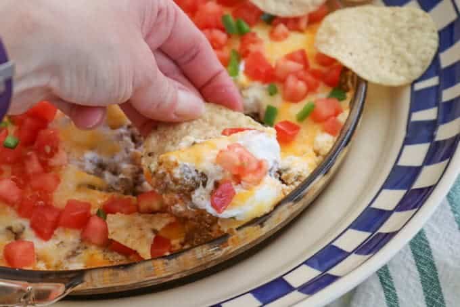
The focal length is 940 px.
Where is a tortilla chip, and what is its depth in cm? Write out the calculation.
Pixel: (193, 131)
Edges: (145, 148), (272, 129)
Span in the image = √((272 − 145)² + (148 − 129)²) = 128 px
Real span ≈ 6.1 cm
Distance = focal length × real span / span in the image = 940 × 6.1 / 128 = 44.8 cm
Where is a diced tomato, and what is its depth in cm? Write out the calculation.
Pixel: (237, 160)
Edges: (217, 154), (257, 166)
Span in the image = √((257 − 217)² + (166 − 154)²) = 42 px
Real span ≈ 1.8 cm
Distance = focal length × real span / span in the image = 940 × 1.8 / 42 = 40.3 cm
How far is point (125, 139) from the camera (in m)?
0.49
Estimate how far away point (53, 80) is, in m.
0.38
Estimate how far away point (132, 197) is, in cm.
46.4
